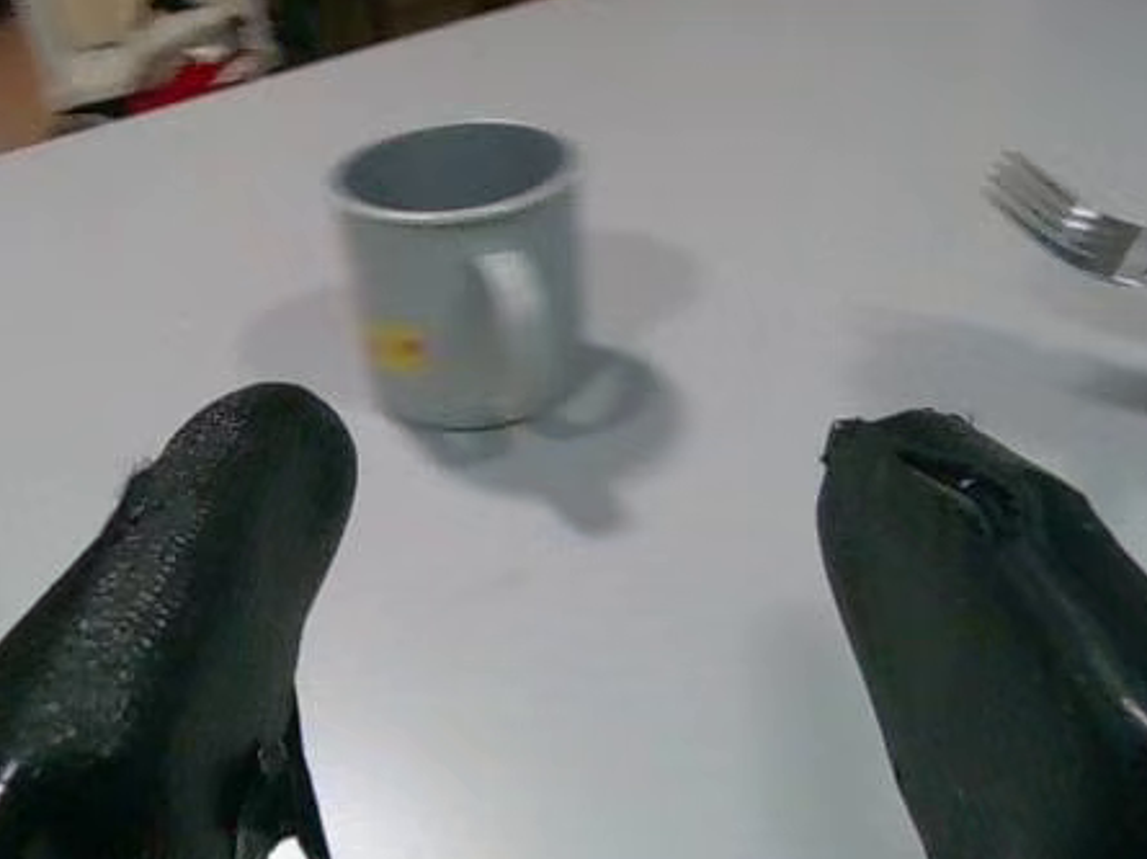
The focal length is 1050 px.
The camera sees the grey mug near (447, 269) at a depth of 304mm.
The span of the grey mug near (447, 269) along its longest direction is 108mm.
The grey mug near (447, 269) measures 72mm across.
